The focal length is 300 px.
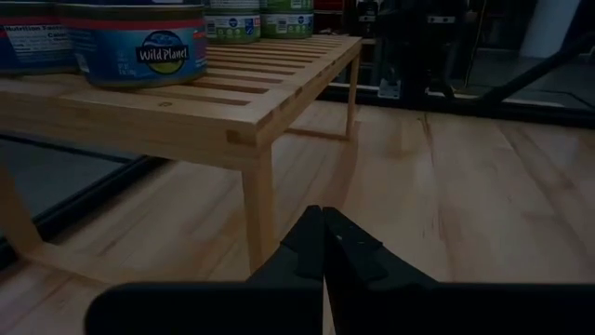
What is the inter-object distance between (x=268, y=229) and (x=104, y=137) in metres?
0.105

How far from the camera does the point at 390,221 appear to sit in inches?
13.33

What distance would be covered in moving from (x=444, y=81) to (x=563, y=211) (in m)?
0.379

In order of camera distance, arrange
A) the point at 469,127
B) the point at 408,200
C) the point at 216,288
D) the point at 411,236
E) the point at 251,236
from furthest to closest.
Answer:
the point at 469,127
the point at 408,200
the point at 411,236
the point at 251,236
the point at 216,288

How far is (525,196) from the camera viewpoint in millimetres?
385

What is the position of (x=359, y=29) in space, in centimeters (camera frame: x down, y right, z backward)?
(-25.9, 11.0, -55.2)

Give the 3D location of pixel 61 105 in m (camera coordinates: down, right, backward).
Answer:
(-0.036, -0.132, -0.166)

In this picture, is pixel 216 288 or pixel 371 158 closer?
pixel 216 288

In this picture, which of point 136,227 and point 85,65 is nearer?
point 85,65

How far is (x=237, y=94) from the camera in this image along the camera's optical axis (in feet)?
0.582

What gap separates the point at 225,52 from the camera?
30.8cm

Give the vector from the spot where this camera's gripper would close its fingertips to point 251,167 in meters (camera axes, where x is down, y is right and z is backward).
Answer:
(-0.020, -0.034, -0.040)

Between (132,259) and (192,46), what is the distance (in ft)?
0.686

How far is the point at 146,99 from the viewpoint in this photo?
0.167 metres

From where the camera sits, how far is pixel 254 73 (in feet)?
0.750

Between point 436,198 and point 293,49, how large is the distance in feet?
0.821

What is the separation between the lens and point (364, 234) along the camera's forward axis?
8.3 centimetres

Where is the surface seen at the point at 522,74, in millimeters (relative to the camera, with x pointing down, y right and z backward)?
(-185, 432, -579)

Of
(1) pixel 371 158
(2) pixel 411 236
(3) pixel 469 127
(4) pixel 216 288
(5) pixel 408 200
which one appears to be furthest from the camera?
(3) pixel 469 127

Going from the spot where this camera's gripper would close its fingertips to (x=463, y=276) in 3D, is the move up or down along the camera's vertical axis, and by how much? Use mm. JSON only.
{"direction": "down", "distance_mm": 78}

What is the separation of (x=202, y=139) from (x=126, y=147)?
0.050 meters

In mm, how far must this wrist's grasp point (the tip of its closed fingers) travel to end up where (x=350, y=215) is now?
245

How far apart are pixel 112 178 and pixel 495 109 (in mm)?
711

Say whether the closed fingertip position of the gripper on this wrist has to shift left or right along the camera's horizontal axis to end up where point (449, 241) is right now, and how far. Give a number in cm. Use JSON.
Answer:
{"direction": "right", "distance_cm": 14.6}

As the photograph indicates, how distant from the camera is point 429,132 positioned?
0.565 metres

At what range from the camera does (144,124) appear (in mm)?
155

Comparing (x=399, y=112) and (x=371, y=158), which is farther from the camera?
(x=399, y=112)
